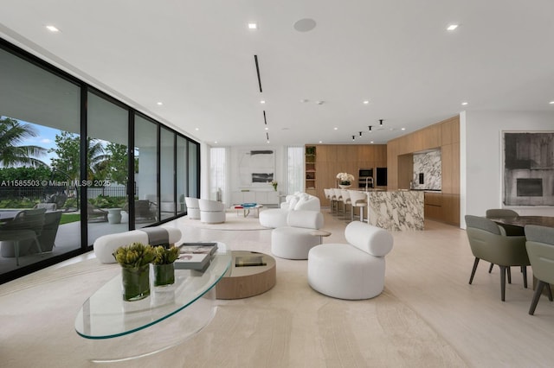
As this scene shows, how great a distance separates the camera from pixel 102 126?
523cm

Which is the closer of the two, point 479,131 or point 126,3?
point 126,3

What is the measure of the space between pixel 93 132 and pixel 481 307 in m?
6.28

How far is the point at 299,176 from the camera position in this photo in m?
12.7

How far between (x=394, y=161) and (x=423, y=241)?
19.6ft

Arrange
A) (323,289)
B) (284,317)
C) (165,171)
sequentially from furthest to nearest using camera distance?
(165,171) → (323,289) → (284,317)

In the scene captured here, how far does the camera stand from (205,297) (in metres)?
2.60

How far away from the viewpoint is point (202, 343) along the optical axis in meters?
1.96

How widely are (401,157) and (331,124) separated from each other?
3.93m

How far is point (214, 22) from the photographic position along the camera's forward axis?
301cm

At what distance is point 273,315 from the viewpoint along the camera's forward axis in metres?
2.37

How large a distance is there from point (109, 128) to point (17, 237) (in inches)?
108

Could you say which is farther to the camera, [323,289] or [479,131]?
[479,131]

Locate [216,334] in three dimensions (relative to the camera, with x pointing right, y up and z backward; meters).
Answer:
(-0.47, -1.18, -2.07)

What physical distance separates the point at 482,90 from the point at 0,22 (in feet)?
24.6

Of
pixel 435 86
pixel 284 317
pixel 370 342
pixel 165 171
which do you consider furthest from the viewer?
pixel 165 171

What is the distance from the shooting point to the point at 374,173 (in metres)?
12.0

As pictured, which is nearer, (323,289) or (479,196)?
(323,289)

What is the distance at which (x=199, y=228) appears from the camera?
695 cm

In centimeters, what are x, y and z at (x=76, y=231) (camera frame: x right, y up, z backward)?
(-343, -81, -451)

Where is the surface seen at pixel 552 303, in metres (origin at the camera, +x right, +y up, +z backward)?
(2.77, -1.21, -2.65)

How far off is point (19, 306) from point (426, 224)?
852 cm

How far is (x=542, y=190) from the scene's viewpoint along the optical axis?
6.52 metres
